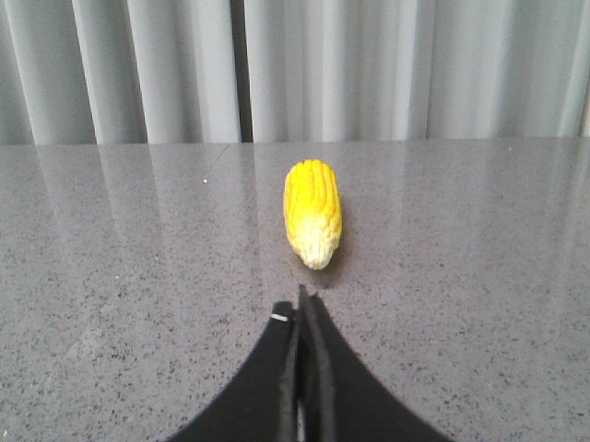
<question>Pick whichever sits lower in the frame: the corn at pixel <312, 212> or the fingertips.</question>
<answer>the fingertips</answer>
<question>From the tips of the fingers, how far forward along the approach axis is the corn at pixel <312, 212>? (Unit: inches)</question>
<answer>8.7</answer>
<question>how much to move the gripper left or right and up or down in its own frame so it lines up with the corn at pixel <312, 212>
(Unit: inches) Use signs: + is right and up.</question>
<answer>[0.4, -2.0]</answer>
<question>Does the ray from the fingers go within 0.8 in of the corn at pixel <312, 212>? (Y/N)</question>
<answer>N</answer>
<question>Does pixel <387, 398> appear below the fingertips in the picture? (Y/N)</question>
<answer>Y</answer>
